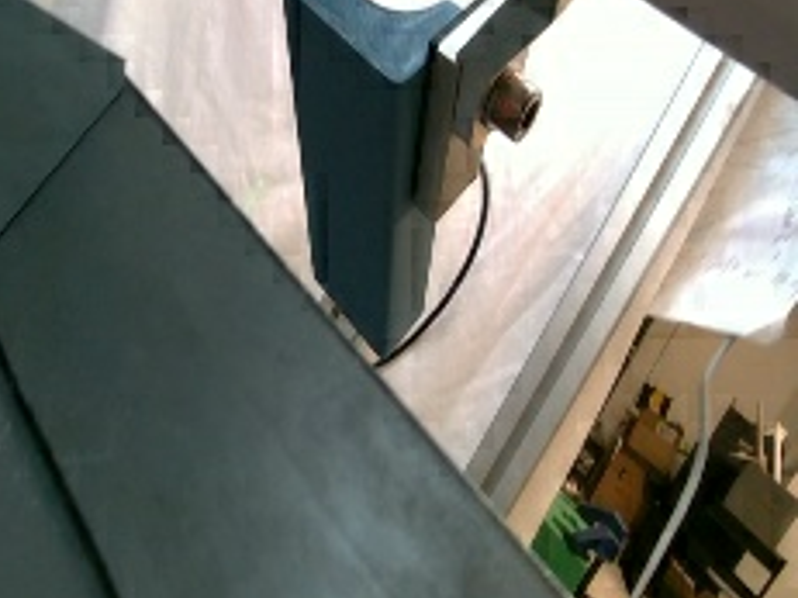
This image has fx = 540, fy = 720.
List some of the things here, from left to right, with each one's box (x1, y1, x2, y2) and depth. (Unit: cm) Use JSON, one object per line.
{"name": "green object", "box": [532, 494, 591, 595], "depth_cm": 80.8}
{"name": "cardboard box", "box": [591, 449, 646, 529], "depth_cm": 408.6}
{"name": "cardboard box", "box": [625, 411, 681, 477], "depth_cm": 405.2}

